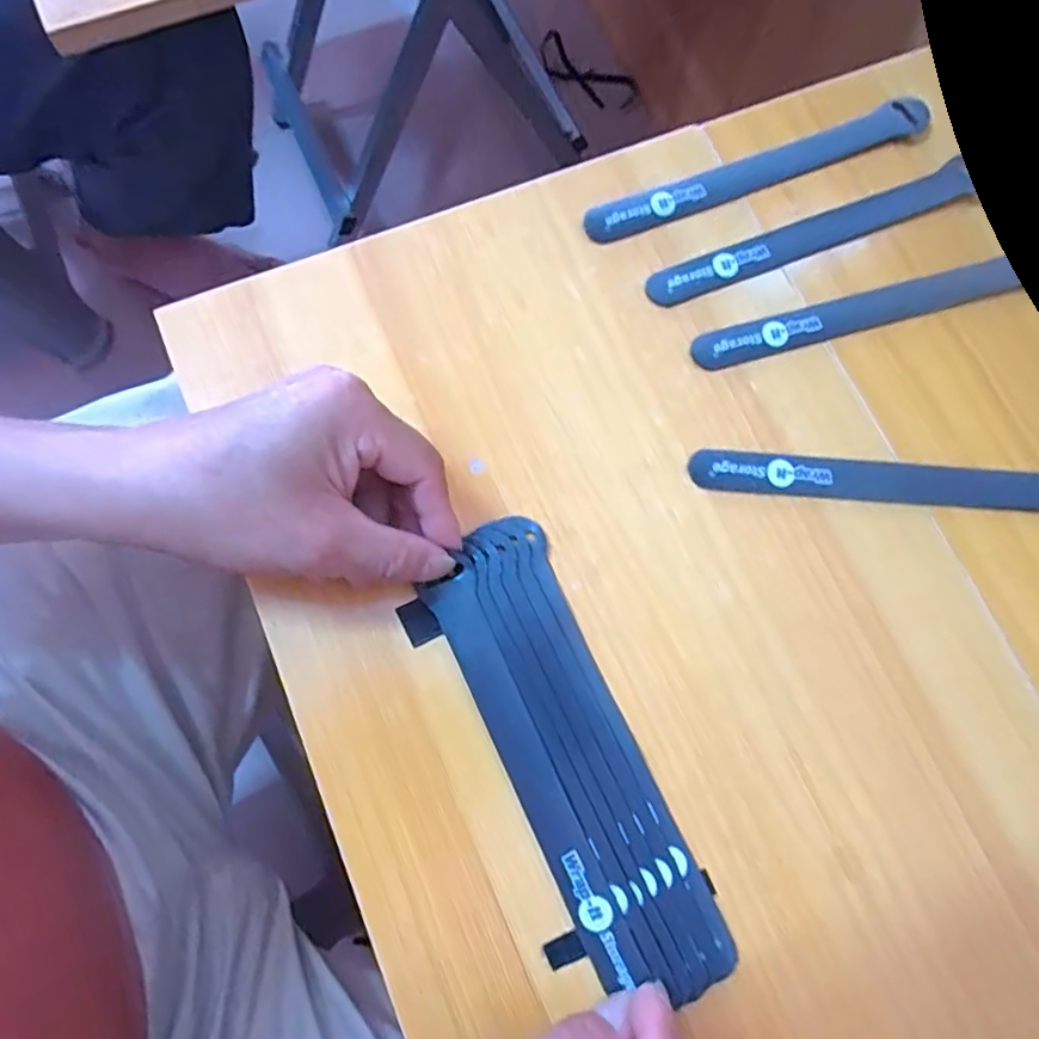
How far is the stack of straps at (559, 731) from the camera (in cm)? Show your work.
Endpoints: (469, 532), (690, 1004)
Actual size ≈ 21.7 cm
Size in the image = √((690 − 469)² + (1004 − 532)²) = 521 px
Focal length ≈ 660 px
Distance from the camera = focal length × actual size / size in the image = 660 × 21.7 / 521 = 27.5 cm
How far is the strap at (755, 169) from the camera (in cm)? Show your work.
Endpoints: (584, 230), (928, 110)
Actual size ≈ 19.1 cm
Size in the image = √((928 − 584)² + (230 − 110)²) = 364 px
Distance from the camera = focal length × actual size / size in the image = 660 × 19.1 / 364 = 34.6 cm
